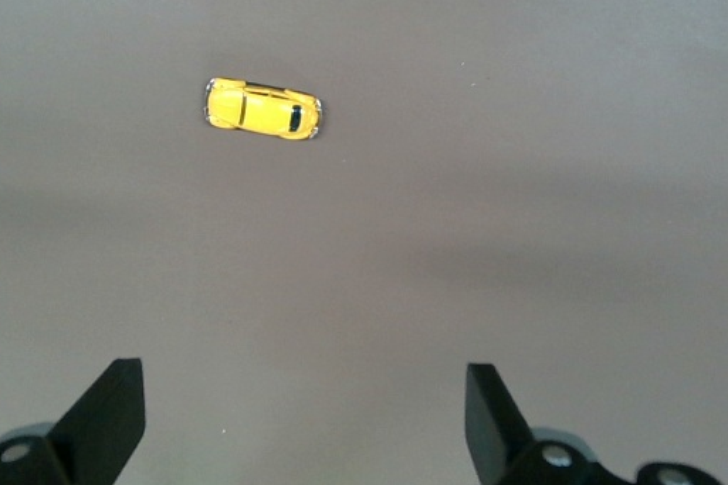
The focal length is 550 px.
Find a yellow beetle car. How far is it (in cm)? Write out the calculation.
Pixel: (239, 105)
Endpoints: (205, 99), (321, 118)
Apparent size = sqrt((321 - 205)^2 + (118 - 99)^2) = 118 px
Actual size ≈ 11.1 cm
Depth = focal length * actual size / apparent size = 550 * 11.1 / 118 = 51.7 cm
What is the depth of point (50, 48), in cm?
52.0
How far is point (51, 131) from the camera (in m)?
0.540
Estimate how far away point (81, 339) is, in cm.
60.0
